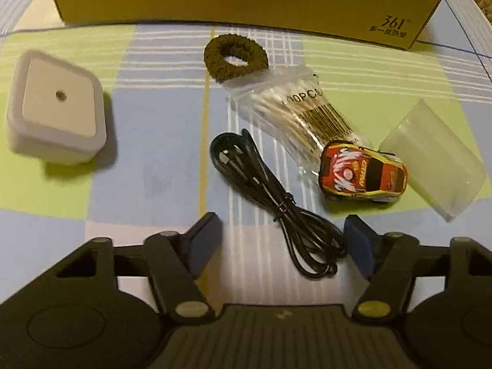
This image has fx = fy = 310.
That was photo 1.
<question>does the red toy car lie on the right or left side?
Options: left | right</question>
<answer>right</answer>
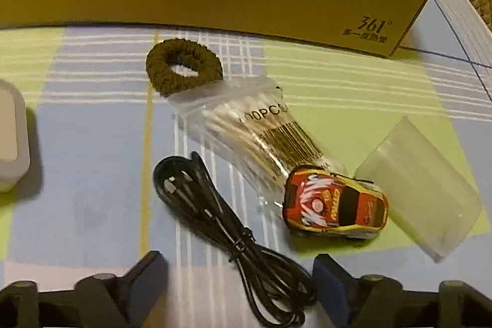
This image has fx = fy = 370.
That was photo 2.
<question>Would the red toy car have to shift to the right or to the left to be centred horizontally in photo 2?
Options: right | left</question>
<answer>left</answer>
